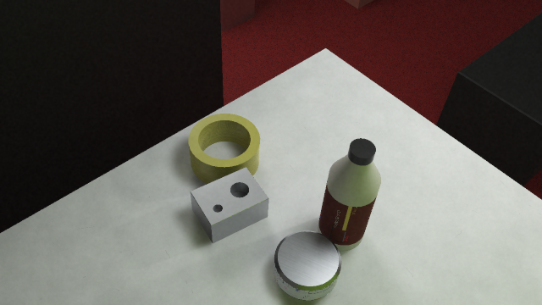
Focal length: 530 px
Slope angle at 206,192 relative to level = 0°
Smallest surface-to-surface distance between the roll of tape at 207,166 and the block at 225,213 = 6 millimetres
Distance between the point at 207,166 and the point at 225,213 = 85 millimetres
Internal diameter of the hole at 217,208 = 13 millimetres
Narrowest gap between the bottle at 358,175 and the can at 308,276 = 6 millimetres
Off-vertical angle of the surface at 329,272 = 89°
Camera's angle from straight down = 40°
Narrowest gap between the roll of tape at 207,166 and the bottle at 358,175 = 121 millimetres
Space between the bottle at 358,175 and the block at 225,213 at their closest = 71 millimetres
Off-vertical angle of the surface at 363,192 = 28°
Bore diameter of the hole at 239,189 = 26 millimetres
